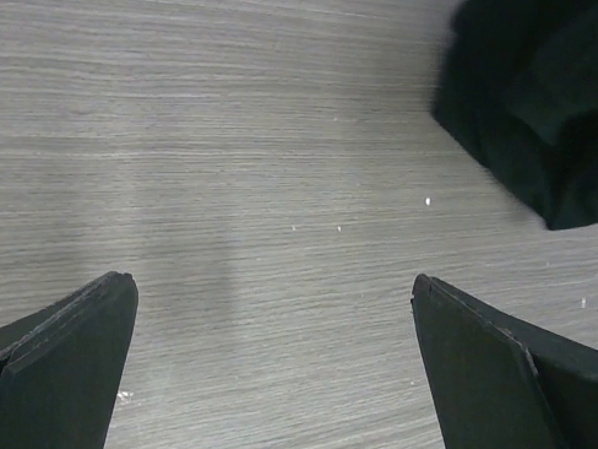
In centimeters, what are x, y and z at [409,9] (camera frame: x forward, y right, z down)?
(38.0, 8.7, -16.9)

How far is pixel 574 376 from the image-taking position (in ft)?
0.24

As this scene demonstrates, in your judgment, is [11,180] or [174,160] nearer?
[11,180]

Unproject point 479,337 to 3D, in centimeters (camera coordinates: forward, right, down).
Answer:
(10.3, 3.8, 2.4)

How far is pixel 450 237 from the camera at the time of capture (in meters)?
0.37

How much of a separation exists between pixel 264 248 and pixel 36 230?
133 mm

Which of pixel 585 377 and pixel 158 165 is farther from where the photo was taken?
pixel 158 165

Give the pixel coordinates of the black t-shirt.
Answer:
[571, 80]

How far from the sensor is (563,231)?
0.43 meters

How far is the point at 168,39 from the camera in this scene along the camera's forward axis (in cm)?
29.9

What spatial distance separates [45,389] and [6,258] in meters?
0.19

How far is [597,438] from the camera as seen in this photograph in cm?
6.5

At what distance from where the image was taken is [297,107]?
13.03 inches

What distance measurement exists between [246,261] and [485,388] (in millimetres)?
218

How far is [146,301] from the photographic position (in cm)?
27.8

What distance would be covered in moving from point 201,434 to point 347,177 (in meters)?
0.19

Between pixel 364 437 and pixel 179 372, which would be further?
pixel 364 437

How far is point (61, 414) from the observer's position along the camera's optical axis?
9.7 centimetres
